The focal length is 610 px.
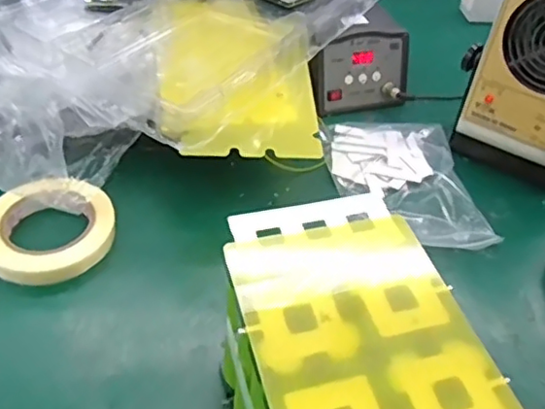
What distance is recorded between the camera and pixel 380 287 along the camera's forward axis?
0.407 metres

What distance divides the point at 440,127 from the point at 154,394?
0.457 m

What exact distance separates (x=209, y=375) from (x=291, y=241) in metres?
0.151

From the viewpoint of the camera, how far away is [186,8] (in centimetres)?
72.4

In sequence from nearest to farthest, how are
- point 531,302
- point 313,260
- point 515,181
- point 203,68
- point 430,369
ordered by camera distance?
point 430,369 → point 313,260 → point 531,302 → point 203,68 → point 515,181

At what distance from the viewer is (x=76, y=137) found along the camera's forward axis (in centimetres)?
57.8

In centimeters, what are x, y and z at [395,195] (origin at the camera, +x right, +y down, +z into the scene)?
(13.4, -1.1, 65.7)

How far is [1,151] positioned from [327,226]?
12.29 inches

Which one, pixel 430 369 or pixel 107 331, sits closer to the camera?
pixel 430 369

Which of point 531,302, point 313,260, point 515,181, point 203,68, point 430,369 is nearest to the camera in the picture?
point 430,369

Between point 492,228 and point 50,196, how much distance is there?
0.436m

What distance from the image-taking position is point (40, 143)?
0.567m

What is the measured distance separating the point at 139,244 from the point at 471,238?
0.333m

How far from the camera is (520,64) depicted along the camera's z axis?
0.624 m

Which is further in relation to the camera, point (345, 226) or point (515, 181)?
point (515, 181)

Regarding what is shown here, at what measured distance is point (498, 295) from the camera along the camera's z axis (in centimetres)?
57.0

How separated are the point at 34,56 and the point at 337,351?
0.429 metres

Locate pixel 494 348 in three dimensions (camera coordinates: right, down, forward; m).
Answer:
(0.191, 0.121, 0.530)

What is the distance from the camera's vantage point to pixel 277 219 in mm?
446

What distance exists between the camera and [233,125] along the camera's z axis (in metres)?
0.594

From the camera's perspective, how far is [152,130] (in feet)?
1.811

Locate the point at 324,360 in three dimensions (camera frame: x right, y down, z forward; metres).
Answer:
(0.031, 0.090, 0.367)

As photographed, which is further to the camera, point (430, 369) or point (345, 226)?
point (345, 226)
